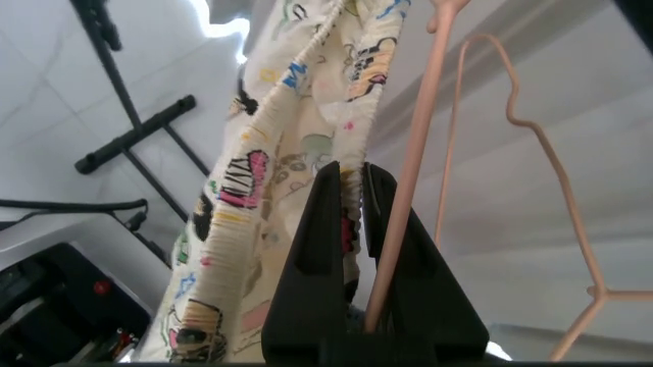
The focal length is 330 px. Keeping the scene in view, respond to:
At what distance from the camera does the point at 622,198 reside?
0.59m

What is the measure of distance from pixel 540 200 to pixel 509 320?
59.6 centimetres

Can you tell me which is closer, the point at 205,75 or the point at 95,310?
the point at 95,310

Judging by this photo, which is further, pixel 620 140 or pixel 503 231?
pixel 503 231

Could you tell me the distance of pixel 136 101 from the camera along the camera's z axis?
41.11 inches

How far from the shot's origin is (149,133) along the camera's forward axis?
103.5cm

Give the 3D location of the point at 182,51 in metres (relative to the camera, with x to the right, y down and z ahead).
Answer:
(-0.490, -0.452, 1.118)

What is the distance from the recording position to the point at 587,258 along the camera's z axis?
701 millimetres

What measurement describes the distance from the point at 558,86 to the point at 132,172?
1.10 m

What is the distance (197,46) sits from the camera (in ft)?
3.73

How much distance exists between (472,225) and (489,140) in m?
0.30

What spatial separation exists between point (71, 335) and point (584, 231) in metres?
1.11

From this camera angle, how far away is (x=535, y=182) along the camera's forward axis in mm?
694

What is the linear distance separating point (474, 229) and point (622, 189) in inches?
14.87

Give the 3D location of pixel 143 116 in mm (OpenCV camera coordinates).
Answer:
(-581, -213, 1044)

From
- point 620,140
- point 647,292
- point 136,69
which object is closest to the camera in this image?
point 620,140

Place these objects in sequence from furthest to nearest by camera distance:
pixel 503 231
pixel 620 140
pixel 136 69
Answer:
pixel 136 69 > pixel 503 231 > pixel 620 140

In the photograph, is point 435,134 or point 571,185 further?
point 435,134

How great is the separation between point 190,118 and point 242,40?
0.34 m

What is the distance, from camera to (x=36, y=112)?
945 millimetres

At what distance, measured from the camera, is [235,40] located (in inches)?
46.39

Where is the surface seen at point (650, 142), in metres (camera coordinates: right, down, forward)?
(0.508, -0.064, 0.507)

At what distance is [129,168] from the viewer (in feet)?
3.29
